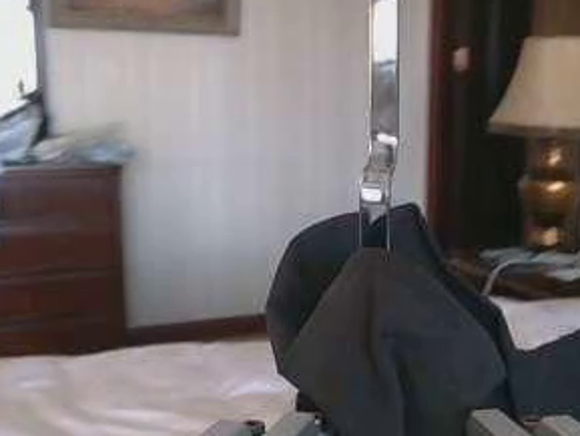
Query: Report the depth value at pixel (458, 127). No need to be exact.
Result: 3.9 meters or so.
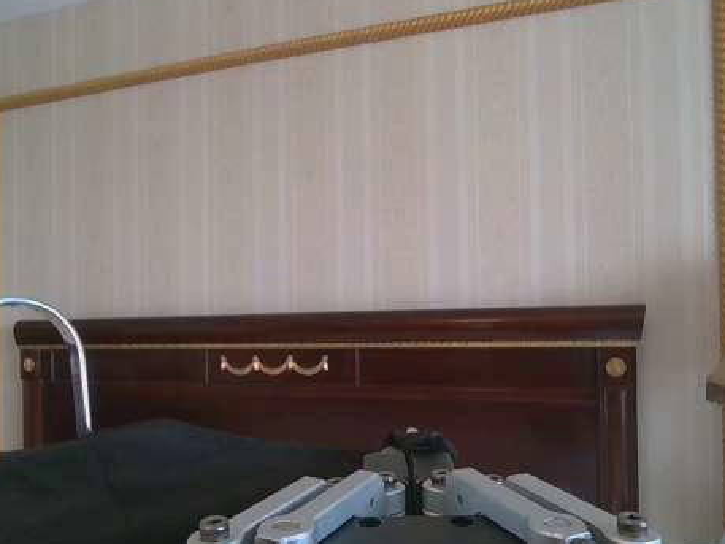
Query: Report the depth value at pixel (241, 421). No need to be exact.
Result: 1.8 meters or so.
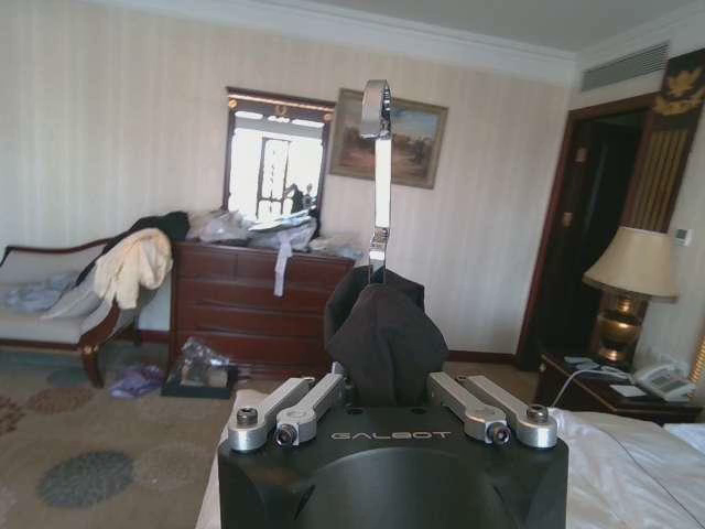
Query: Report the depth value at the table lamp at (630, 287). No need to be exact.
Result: 2.1 meters or so.
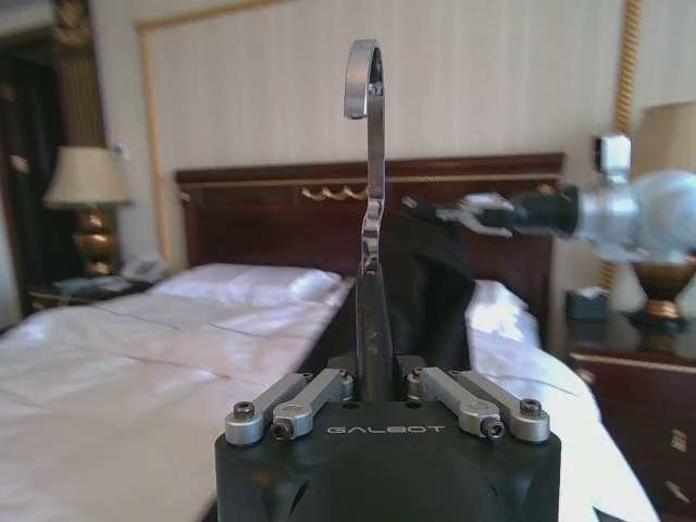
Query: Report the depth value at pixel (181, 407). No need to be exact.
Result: 1.0 meters or so.
